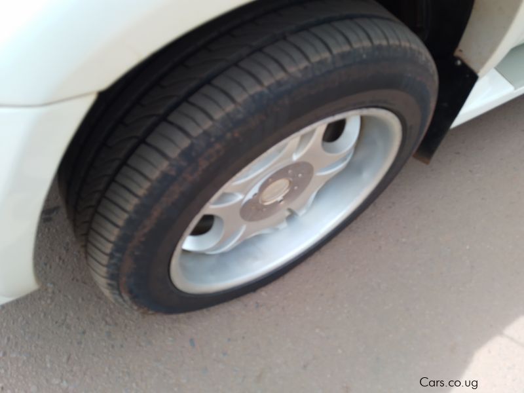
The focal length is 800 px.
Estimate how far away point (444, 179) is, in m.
1.73
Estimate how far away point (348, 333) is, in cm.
148.4
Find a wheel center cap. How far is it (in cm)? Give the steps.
Position in the image: (277, 191)
Edge pixels: (242, 218), (312, 165)
Span in the image = √((312 - 242)² + (218 - 165)²) = 88 px
Physical span ≈ 14.8 cm
Distance from the camera = focal length · physical span / span in the image = 800 · 14.8 / 88 = 134.5 cm
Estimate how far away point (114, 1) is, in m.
0.93
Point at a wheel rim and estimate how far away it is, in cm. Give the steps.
Position in the image: (285, 200)
Edge pixels: (173, 283), (395, 118)
Span in the image = √((395 - 173)² + (283 - 118)²) = 277 px
Physical span ≈ 48.3 cm
Distance from the camera = focal length · physical span / span in the image = 800 · 48.3 / 277 = 139.5 cm
